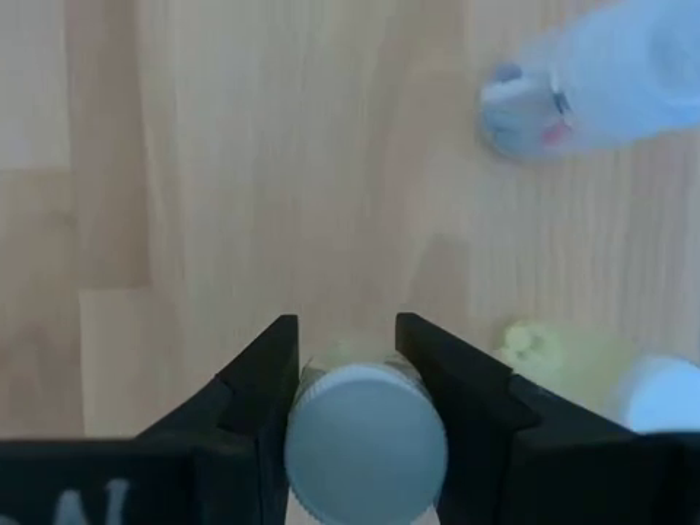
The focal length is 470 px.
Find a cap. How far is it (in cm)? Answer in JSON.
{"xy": [366, 432], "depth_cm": 7.4}
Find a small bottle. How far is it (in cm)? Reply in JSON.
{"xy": [629, 75], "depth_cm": 10.3}
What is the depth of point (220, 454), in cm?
4.4
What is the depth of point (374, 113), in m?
0.152
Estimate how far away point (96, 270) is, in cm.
19.2
